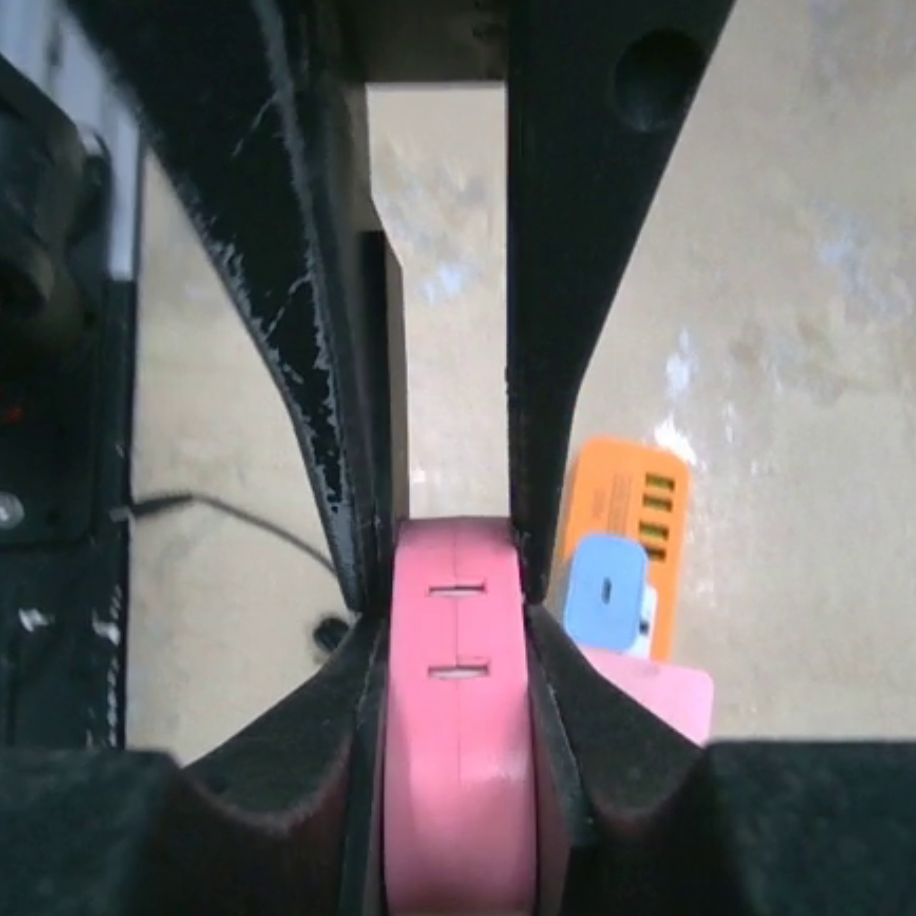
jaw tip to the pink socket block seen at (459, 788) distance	0.05 meters
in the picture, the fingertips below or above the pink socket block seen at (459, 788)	above
